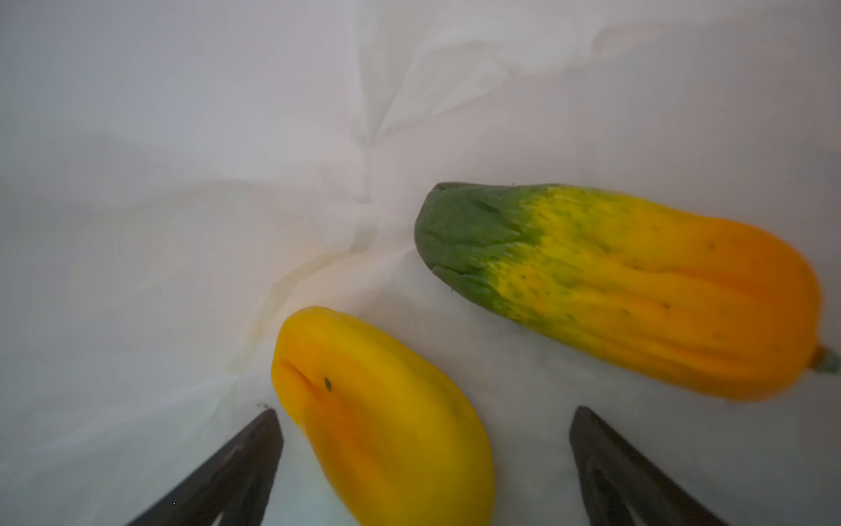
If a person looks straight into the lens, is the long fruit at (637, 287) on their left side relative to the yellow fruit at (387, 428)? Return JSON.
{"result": "yes"}

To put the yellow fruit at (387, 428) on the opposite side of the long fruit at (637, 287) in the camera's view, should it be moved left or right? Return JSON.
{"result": "right"}

